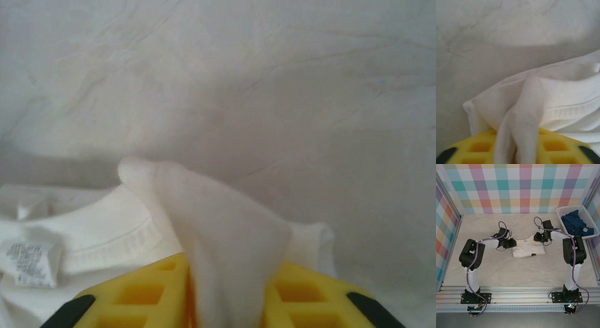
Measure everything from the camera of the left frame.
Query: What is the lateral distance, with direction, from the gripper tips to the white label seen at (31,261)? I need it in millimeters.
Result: Should be 87 mm to the left.
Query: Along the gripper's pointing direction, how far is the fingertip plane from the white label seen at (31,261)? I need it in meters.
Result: 0.023 m from the fingertips.
